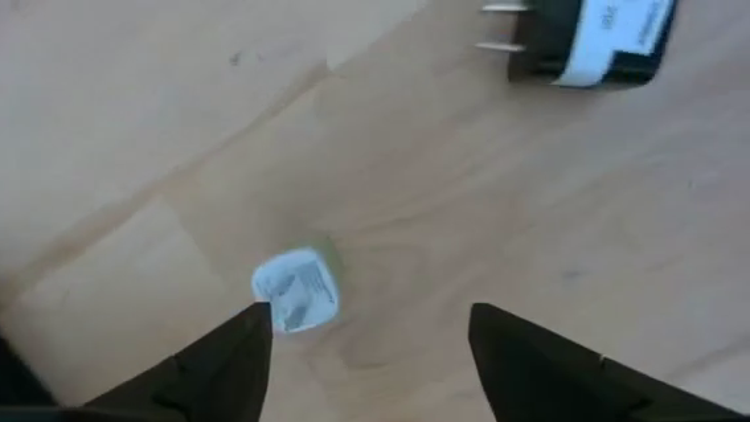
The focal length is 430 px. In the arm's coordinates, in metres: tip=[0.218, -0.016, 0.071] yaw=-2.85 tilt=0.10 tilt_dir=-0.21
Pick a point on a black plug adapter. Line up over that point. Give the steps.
Black plug adapter: pixel (589, 44)
Spot straight below the gripper: (370, 231)
Offset right in the picture ≈ 0.066 m
Offset up in the picture ≈ 0.070 m
Picture right, in the arm's axes = (cos(yaw), sin(yaw)) = (cos(-2.85), sin(-2.85)) = (-0.958, -0.287)
Picture up, in the arm's axes = (-sin(yaw), cos(yaw)) = (0.287, -0.958)
Move = offset right × picture right + offset up × picture up = 0.066 × (-0.958, -0.287) + 0.070 × (0.287, -0.958) = (-0.043, -0.086) m
Target = tip + move = (0.218, -0.016) + (-0.043, -0.086) = (0.175, -0.102) m
Length of the move = √((-0.043)² + (-0.086)²) = 0.096 m
Lined up before the move (within 0.02 m)? 0.096 ≥ 0.02, so no
